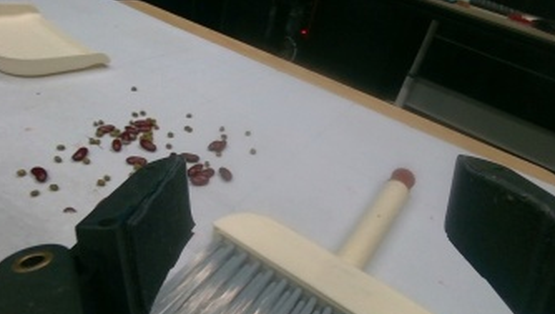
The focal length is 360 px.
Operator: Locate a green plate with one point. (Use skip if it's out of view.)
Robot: skip
Operator: Estimate the camera's range to the point at (497,117).
Robot: Around 60.5 in
Operator: Is a brush visible?
Robot: Yep
Operator: Which is closer to where the photo was taken from, the point at (178,120) or the point at (527,122)?
Robot: The point at (178,120)
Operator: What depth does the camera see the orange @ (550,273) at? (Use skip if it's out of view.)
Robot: skip
